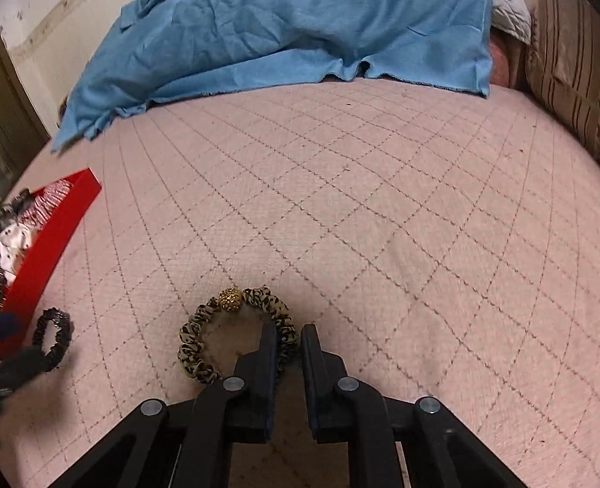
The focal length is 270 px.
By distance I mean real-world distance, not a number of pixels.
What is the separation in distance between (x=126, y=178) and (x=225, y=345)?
0.25 metres

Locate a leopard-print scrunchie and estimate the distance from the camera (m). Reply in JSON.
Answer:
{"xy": [203, 332], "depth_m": 0.133}

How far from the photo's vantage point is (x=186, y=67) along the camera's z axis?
15.66 inches

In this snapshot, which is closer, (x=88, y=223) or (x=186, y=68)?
(x=88, y=223)

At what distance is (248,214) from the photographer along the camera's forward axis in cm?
18.9

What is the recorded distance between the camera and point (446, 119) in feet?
0.82

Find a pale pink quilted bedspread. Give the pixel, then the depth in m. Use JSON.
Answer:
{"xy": [377, 206], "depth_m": 0.177}

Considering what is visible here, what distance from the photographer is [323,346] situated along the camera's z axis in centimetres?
12.2

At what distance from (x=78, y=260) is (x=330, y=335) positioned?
9.17 inches

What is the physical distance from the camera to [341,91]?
1.056 ft

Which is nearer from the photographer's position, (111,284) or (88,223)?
(111,284)

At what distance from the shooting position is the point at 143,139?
0.33m

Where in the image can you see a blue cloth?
(281, 28)

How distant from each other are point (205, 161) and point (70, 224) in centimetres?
16.9

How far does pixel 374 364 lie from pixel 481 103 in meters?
0.39

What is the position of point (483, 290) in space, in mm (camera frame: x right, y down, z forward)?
(108, 24, 127)

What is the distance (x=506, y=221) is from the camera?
154 millimetres

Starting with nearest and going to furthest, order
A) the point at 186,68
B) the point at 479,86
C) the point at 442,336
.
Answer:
the point at 442,336, the point at 479,86, the point at 186,68

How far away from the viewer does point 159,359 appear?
0.12 metres

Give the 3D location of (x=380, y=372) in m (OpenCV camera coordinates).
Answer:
(0.039, 0.059, 0.110)
